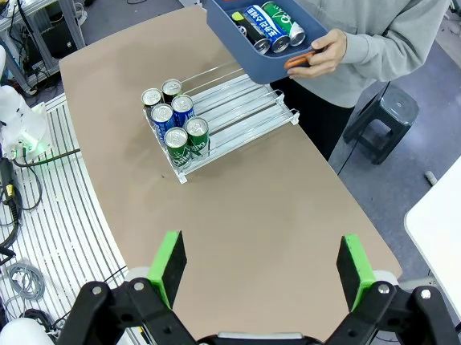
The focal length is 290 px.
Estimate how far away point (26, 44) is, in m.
1.62
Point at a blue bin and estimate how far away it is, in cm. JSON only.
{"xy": [267, 68], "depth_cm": 58.4}
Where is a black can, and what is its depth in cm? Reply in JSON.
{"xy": [261, 43], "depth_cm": 60.1}
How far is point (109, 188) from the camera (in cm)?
69.2
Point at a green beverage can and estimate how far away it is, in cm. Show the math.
Location: (175, 138)
Endpoints: (167, 149), (188, 146)
Size in pixels = √((188 − 167)² + (149 − 146)²) = 21 px
True size ≈ 4.7 cm
Distance from the camera = focal length × true size ÷ size in pixels = 290 × 4.7 ÷ 21 = 64.9 cm
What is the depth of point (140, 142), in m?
0.76
